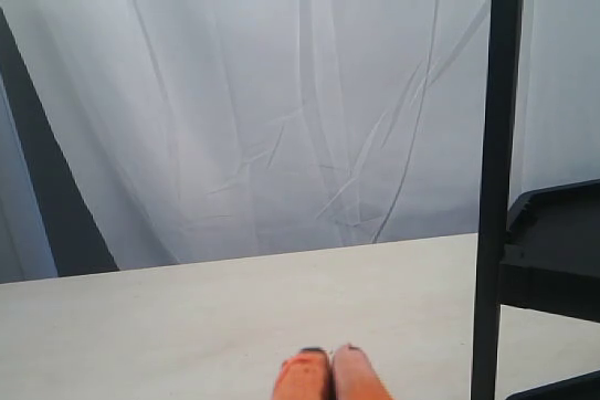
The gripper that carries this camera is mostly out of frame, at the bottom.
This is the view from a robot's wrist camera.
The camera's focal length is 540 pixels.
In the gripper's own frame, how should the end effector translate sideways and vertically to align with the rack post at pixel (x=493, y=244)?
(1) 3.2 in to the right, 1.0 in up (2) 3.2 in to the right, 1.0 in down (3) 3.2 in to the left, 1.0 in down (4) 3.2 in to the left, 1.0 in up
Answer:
(2)
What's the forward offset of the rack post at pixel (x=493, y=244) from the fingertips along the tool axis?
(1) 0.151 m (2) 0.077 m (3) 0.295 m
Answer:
(1)
